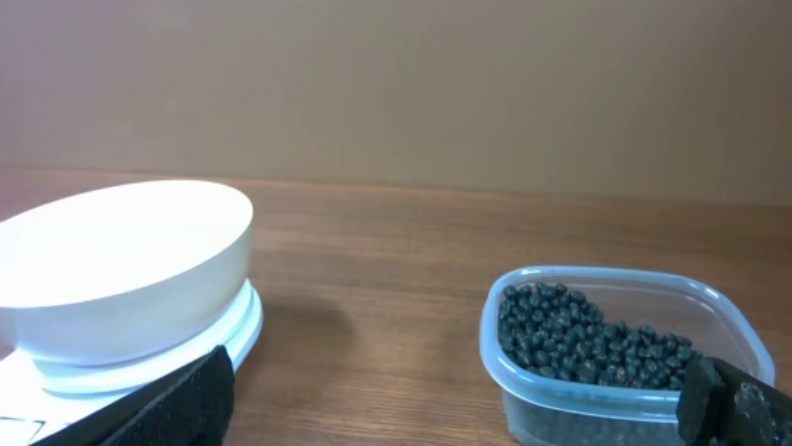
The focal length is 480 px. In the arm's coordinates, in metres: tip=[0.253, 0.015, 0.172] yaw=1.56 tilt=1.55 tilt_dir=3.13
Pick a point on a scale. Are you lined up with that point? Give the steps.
Scale: pixel (53, 393)
Going straight down, the gripper lands: below the picture
Error right in the picture ≈ -0.247 m
Error up in the picture ≈ 0.135 m
Picture right, in the arm's axes = (cos(yaw), sin(yaw)) = (cos(1.56), sin(1.56)) = (0.011, 1.000)
Picture up, in the arm's axes = (-sin(yaw), cos(yaw)) = (-1.000, 0.011)
Move = error right × picture right + error up × picture up = -0.247 × (0.011, 1.000) + 0.135 × (-1.000, 0.011) = (-0.138, -0.246) m
Target = tip + move = (0.253, 0.015) + (-0.138, -0.246) = (0.115, -0.231) m
Length of the move = √((-0.138)² + (-0.246)²) = 0.282 m
Lined up (within 0.02 m)? 0.282 ≥ 0.02, so no
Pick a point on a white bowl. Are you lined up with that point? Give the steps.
White bowl: pixel (125, 257)
Going straight down, the gripper lands: below the picture
Error right in the picture ≈ -0.269 m
Error up in the picture ≈ 0.246 m
Picture right, in the arm's axes = (cos(yaw), sin(yaw)) = (cos(1.56), sin(1.56)) = (0.011, 1.000)
Picture up, in the arm's axes = (-sin(yaw), cos(yaw)) = (-1.000, 0.011)
Move = error right × picture right + error up × picture up = -0.269 × (0.011, 1.000) + 0.246 × (-1.000, 0.011) = (-0.249, -0.266) m
Target = tip + move = (0.253, 0.015) + (-0.249, -0.266) = (0.004, -0.251) m
Length of the move = √((-0.249)² + (-0.266)²) = 0.364 m
Lined up (within 0.02 m)? 0.364 ≥ 0.02, so no
